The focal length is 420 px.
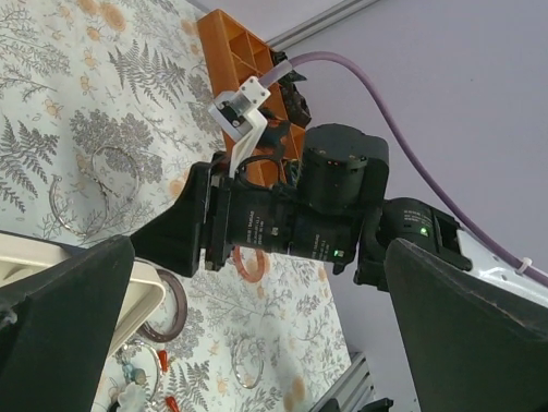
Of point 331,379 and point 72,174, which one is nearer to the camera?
point 72,174

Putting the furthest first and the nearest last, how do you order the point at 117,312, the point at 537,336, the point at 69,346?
the point at 117,312, the point at 69,346, the point at 537,336

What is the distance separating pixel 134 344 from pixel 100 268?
0.325 meters

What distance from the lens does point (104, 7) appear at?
0.521 metres

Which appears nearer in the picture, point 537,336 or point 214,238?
point 537,336

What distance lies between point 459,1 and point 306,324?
0.696m

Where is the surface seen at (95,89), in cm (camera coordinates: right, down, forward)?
(-20.1, -13.1, 46.7)

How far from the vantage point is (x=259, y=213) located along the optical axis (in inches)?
14.30

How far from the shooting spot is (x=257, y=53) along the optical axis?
84.4cm

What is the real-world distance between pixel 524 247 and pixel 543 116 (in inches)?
9.65

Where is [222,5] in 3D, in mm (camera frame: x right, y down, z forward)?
(-101, -393, 817)

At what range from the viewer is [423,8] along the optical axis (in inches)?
34.15

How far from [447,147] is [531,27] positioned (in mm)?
261

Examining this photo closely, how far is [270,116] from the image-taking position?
0.675m

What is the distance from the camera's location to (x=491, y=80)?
0.815 m

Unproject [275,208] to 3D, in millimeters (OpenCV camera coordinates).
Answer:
(1, 2, 361)

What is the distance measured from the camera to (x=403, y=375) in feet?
2.985

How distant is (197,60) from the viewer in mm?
686

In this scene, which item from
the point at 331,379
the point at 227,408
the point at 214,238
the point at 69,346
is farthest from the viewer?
the point at 331,379

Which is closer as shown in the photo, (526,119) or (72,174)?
(72,174)

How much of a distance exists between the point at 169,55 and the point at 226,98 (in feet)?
1.052

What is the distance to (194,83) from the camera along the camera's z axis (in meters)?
0.658

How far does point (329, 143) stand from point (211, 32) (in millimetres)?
473
